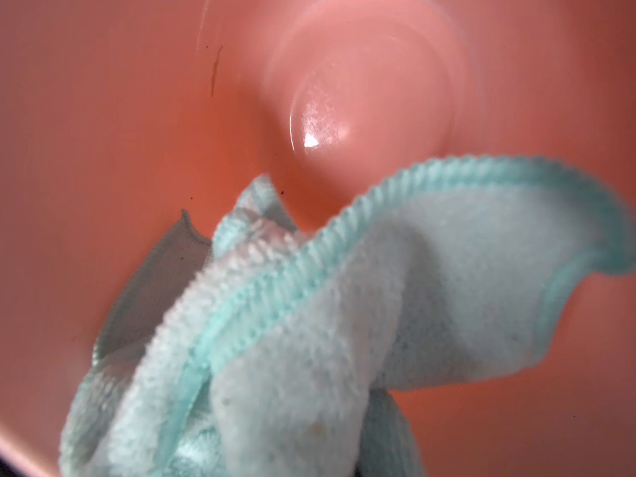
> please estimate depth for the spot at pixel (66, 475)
The spot at pixel (66, 475) sits about 6.9 cm away.
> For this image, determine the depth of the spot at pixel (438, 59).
Maybe 17.5 cm.
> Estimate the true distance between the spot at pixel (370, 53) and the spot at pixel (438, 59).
Just about 4.1 cm.
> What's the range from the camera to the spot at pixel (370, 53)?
That's 17.8 cm.
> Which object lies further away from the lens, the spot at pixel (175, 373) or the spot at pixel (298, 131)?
the spot at pixel (298, 131)
